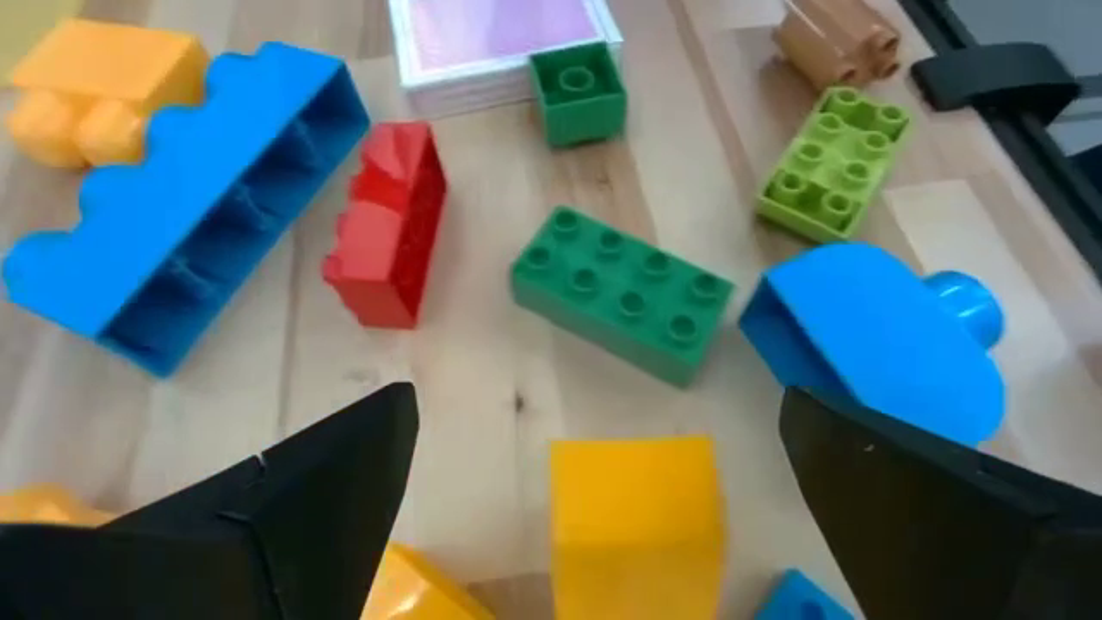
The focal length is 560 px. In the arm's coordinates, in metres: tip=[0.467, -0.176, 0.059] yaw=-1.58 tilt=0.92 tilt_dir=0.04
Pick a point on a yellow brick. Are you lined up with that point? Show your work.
Yellow brick: pixel (634, 517)
Spot straight below the gripper: (605, 421)
Gap right in the image: about 0.005 m
Gap up in the image: about -0.018 m
Image right, in the arm's axes = (cos(yaw), sin(yaw)) = (cos(-1.58), sin(-1.58)) = (-0.009, -1.000)
Image up, in the arm's axes = (-sin(yaw), cos(yaw)) = (1.000, -0.009)
Move = gap right * image right + gap up * image up = 0.005 * (-0.009, -1.000) + (-0.018) * (1.000, -0.009) = (-0.018, -0.005) m
Target = tip + move = (0.467, -0.176) + (-0.018, -0.005) = (0.449, -0.181) m
Distance to move = sqrt((-0.018)^2 + (-0.005)^2) = 0.019 m
Lined up (within 0.02 m)? 0.019 < 0.02, so yes
